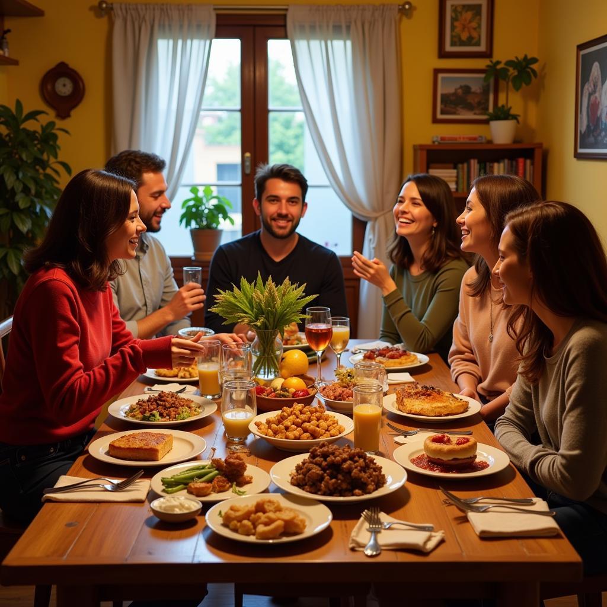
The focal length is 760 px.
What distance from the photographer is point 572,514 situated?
68.0 inches

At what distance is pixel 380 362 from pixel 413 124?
2.96m

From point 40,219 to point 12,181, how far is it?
13.0 inches

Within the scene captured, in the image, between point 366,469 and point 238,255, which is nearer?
point 366,469

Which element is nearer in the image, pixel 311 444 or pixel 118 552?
pixel 118 552

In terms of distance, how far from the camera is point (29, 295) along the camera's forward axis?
6.52 feet

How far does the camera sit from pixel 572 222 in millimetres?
1722

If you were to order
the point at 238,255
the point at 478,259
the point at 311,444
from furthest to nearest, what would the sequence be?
the point at 238,255 > the point at 478,259 > the point at 311,444

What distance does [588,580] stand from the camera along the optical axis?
1.72 m

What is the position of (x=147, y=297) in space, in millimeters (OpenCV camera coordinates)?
(-680, -25, 3322)

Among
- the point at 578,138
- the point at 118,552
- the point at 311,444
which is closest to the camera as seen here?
the point at 118,552

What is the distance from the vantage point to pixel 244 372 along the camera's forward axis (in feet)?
6.55

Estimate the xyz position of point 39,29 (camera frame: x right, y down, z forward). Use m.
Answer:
(-1.73, -1.79, 4.97)

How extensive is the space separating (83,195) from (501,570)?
147 cm

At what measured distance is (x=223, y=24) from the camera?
503cm

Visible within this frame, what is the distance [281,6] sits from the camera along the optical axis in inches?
195

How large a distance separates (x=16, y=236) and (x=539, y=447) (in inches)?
145

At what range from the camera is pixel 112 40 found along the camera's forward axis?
16.2ft

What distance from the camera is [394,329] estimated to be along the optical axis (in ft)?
10.7

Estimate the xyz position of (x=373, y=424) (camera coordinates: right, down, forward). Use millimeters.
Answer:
(160, 276, 1731)

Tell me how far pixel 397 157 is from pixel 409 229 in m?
1.97

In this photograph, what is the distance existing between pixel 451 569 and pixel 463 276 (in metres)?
1.61
